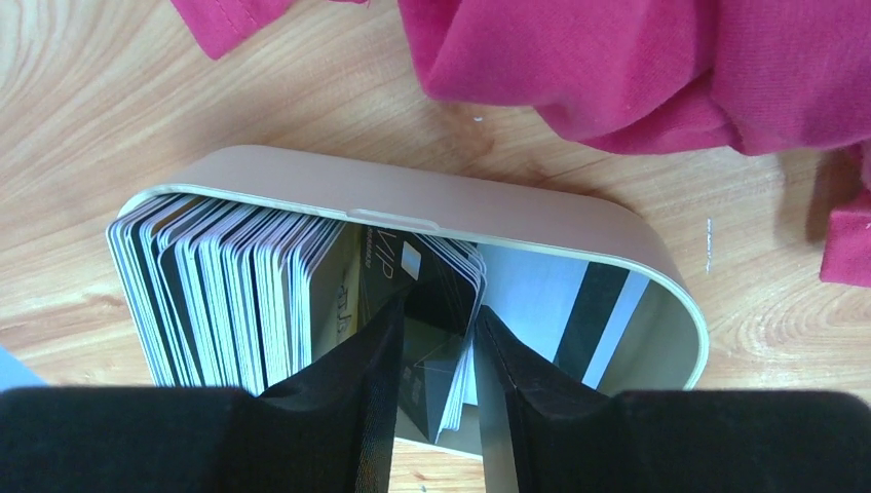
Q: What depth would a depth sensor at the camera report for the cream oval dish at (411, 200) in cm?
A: I'd say 12.8 centimeters.
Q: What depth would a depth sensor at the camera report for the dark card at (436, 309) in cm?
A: I'd say 15.2 centimeters.
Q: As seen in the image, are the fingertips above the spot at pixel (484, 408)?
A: Yes.
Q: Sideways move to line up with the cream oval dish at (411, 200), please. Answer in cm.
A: 0.9 centimeters left, more or less.
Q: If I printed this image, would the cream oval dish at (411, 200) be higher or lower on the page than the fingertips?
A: In the image, the cream oval dish at (411, 200) appears higher than the fingertips.
